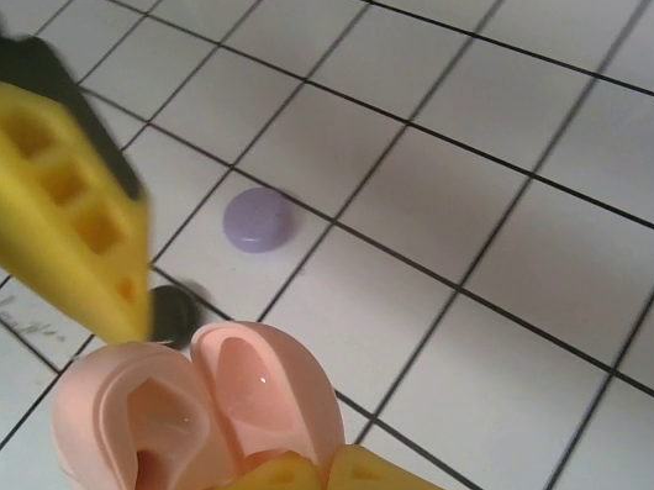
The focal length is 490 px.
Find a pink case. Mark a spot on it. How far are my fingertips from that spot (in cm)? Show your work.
Where the fingertips would meet: at (325, 478), depth: about 9.3 cm
Pink case: at (154, 428), depth: about 8.1 cm
Ahead = object depth - fingertip depth = 8.1 - 9.3 = -1.2 cm
Right of the fingertips: about -2.9 cm
Down from the fingertips: about -1.3 cm
Distance = sqrt(ahead^2 + right^2 + down^2) = sqrt((-1.2)^2 + (-2.9)^2 + (-1.3)^2) = 3.4 cm
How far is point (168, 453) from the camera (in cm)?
8.2
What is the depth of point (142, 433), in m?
0.079
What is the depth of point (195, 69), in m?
0.437
